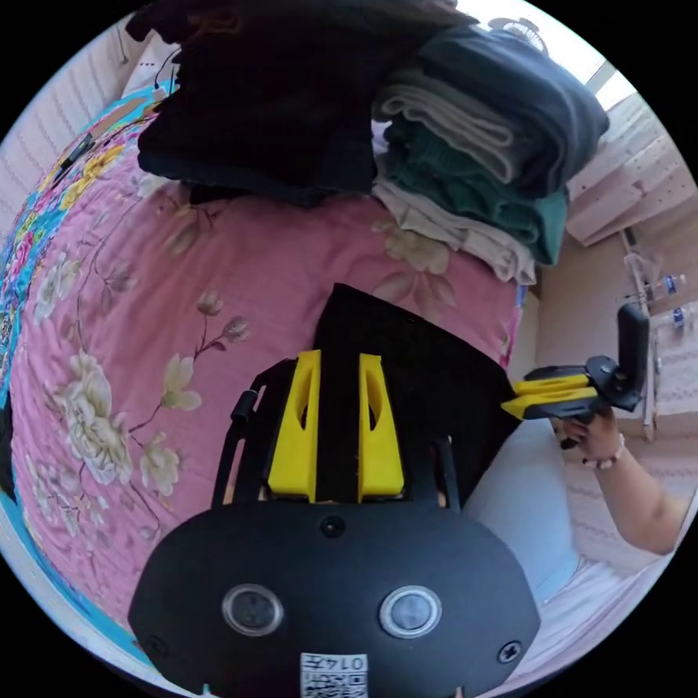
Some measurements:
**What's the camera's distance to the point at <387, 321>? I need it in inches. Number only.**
9

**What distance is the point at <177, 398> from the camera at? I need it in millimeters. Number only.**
178

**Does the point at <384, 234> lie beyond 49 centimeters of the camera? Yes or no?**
No.

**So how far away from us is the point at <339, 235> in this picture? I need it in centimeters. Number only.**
24

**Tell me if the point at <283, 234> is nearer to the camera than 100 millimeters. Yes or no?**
No.

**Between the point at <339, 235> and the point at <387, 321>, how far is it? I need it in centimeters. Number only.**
11

